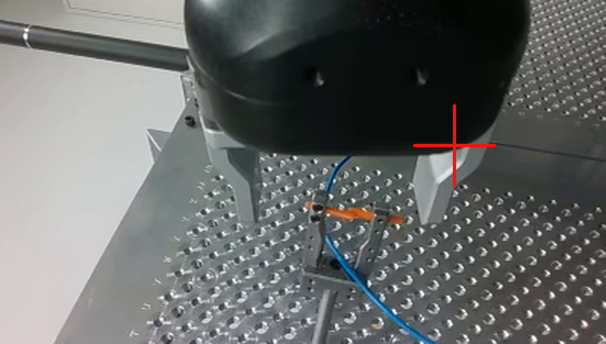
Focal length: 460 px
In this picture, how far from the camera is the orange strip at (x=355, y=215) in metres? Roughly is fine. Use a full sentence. The orange strip at (x=355, y=215) has a depth from the camera of 0.18 metres.
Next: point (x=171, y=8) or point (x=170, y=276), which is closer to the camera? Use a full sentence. Of point (x=171, y=8) and point (x=170, y=276), nearest the camera position is point (x=170, y=276).
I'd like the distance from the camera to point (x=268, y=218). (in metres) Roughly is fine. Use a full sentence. The depth of point (x=268, y=218) is 0.38 metres.
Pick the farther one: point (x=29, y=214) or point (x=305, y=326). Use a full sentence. Of point (x=29, y=214) and point (x=305, y=326), the camera is farther from point (x=29, y=214).
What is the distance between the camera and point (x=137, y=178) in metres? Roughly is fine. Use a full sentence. The depth of point (x=137, y=178) is 1.34 metres.
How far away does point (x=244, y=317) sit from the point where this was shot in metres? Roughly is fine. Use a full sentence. Point (x=244, y=317) is at a depth of 0.32 metres.
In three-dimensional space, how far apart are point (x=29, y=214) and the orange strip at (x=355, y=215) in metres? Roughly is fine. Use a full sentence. The distance of point (x=29, y=214) from the orange strip at (x=355, y=215) is about 1.30 metres.
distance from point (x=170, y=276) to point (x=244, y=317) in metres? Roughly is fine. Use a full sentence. As the crow flies, point (x=170, y=276) to point (x=244, y=317) is 0.07 metres.
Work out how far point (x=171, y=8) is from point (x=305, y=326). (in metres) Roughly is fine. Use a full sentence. Measured in 3D, the distance from point (x=171, y=8) to point (x=305, y=326) is 1.72 metres.
